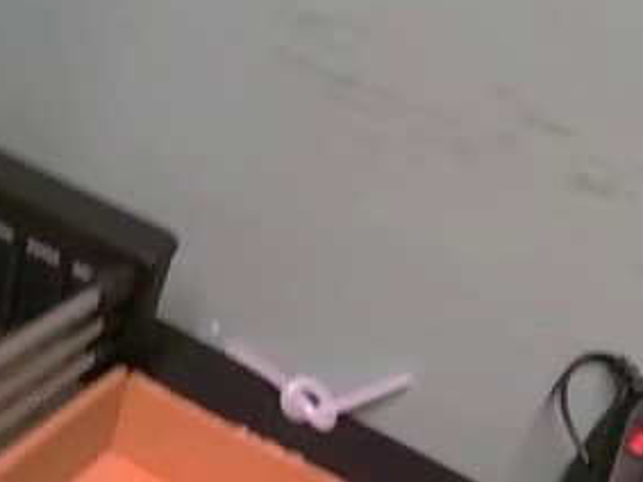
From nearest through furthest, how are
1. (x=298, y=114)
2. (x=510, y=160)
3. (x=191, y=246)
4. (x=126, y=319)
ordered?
(x=126, y=319)
(x=510, y=160)
(x=298, y=114)
(x=191, y=246)

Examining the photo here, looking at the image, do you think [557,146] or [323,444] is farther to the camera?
[323,444]

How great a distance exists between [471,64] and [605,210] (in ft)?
0.280

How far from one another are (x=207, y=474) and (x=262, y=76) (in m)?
0.186

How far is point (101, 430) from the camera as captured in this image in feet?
1.195

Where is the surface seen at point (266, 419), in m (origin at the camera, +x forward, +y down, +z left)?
(0.438, 0.088, 0.027)

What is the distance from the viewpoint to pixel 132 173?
0.477 meters

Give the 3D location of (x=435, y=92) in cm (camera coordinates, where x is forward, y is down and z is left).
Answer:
(40.2, -6.5, -5.1)

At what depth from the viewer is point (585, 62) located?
0.373 m

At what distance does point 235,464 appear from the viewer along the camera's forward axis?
360mm

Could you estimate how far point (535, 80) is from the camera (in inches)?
15.08

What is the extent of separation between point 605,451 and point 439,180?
0.466 feet

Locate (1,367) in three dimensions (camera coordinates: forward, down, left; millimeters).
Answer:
(292, 41, 102)

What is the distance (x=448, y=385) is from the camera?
436 millimetres

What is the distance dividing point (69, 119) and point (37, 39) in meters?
0.041

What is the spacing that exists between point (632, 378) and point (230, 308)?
8.17 inches

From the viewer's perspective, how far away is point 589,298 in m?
0.396

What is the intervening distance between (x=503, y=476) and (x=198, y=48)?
10.08 inches

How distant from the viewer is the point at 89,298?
0.339 metres

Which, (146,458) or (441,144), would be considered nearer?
(146,458)

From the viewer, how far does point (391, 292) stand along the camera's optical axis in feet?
1.426

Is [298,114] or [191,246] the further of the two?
[191,246]

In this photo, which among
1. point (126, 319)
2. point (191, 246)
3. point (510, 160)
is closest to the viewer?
point (126, 319)
